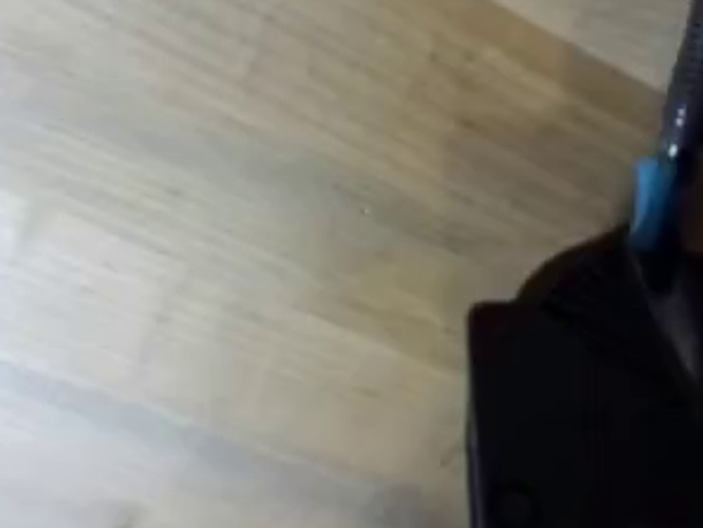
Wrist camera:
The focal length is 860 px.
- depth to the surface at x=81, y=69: 0.192 meters
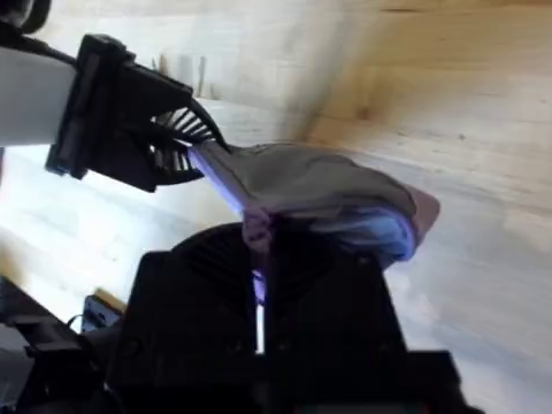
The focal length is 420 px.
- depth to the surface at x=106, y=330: 0.515 meters
